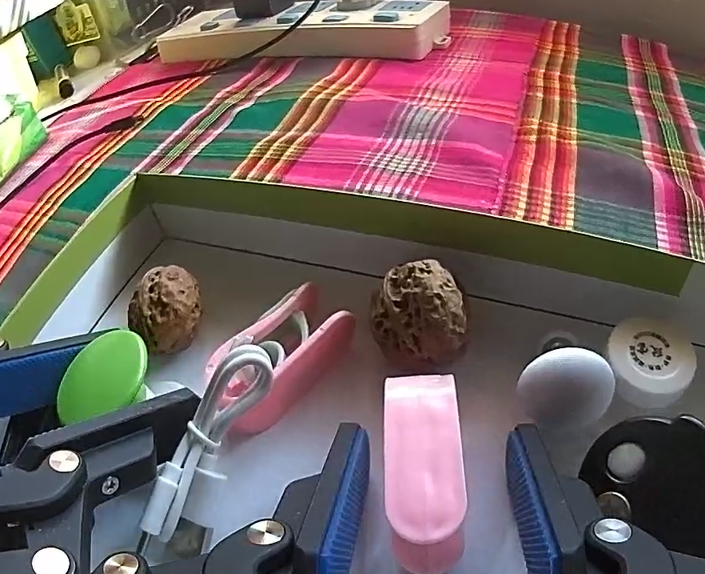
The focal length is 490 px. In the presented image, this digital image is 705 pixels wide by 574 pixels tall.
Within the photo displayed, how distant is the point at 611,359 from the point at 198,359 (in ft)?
0.42

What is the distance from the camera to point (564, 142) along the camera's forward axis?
0.721 feet

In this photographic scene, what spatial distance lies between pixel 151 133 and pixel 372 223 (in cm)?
21.5

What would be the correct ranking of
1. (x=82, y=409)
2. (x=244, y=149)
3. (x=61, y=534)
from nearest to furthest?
(x=61, y=534) < (x=82, y=409) < (x=244, y=149)

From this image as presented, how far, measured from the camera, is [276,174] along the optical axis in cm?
22.9

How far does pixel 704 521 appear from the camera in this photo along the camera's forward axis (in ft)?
0.25

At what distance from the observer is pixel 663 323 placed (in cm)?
12.0

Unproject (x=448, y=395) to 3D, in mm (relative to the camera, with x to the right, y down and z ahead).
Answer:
(22, 26, 114)

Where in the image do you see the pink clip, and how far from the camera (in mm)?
[425,467], 100 mm

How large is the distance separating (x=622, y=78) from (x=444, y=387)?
0.28m

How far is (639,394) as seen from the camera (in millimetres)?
108

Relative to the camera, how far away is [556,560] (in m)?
0.06

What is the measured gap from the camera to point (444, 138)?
232 mm

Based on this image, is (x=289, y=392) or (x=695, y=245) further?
(x=695, y=245)

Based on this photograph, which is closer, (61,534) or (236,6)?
(61,534)

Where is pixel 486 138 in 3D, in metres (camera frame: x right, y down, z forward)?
(0.064, -0.074, 0.229)

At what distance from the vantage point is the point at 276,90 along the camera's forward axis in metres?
0.30

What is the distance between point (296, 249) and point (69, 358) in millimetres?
88
